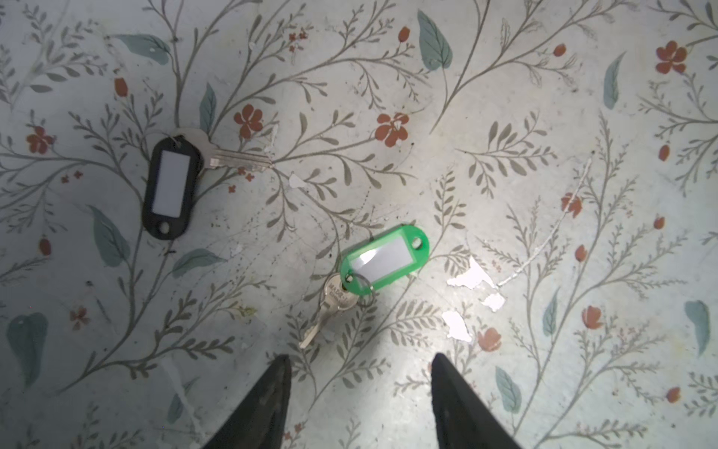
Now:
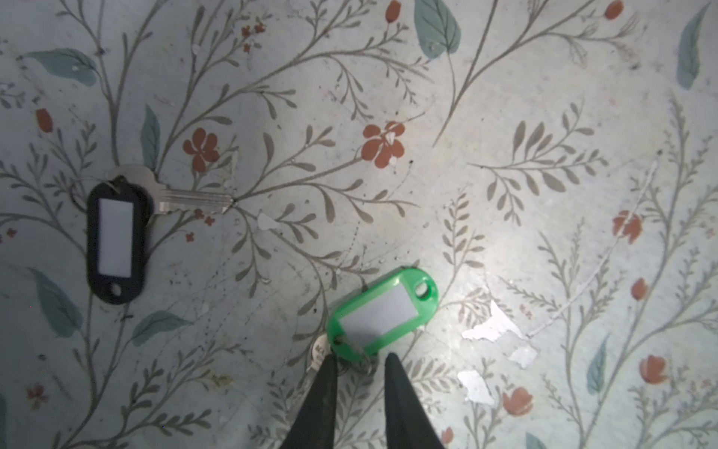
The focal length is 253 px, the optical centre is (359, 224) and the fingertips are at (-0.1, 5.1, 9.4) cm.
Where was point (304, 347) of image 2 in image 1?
[319, 285]
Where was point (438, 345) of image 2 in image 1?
[428, 290]
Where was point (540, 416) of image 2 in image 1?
[506, 352]
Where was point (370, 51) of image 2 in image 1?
[385, 61]
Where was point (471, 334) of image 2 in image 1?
[453, 281]
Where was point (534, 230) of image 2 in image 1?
[503, 202]
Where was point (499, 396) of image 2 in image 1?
[475, 334]
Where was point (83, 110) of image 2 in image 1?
[154, 82]
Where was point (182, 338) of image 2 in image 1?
[216, 272]
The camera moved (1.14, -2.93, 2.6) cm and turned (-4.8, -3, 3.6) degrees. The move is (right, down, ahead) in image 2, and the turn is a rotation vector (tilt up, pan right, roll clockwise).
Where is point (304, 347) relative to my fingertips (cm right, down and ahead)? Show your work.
In image 1: (319, 285)
Lens distortion: small
Corrected for the turn = (319, 285) rotated by (4.8, 3, -3.6) degrees = (336, 265)
Shift in y = 265 - 347 = -82 px
Pixels from centre = 265 - 224 = 41 px
Depth = (focal length · move down - pixels from centre · move ahead) / shift = (253 · (-2.93) - 41 · 2.6) / (-82) = (-741.29 - 106.6) / (-82) = -847.89 / (-82) = 10.3 cm
Right of the camera ≈ -2.2 cm
Down from the camera ≈ 4.7 cm
From the fingertips = (right, down, depth) - fingertips = (-2.2, 4.7, 10.3) - (-0.1, 5.1, 9.4) = (-2.1, -0.4, 0.9) cm
Would closing now pinch that exact spot? maybe
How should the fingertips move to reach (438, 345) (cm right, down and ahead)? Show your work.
In image 1: (428, 290)
Lens distortion: small
Corrected for the turn = (428, 290) rotated by (4.8, 3, -3.6) degrees = (444, 264)
Shift in y = 264 - 345 = -81 px
Pixels from centre = 264 - 224 = 40 px
Depth = (focal length · move down - pixels from centre · move ahead) / shift = (253 · (-2.93) - 40 · 2.6) / (-81) = (-741.29 - 104) / (-81) = -845.29 / (-81) = 10.4 cm
Right of the camera ≈ 3.3 cm
Down from the camera ≈ 4.7 cm
From the fingertips = (right, down, depth) - fingertips = (3.3, 4.7, 10.4) - (-0.1, 5.1, 9.4) = (3.4, -0.4, 1.0) cm
Would closing now pinch that exact spot? maybe
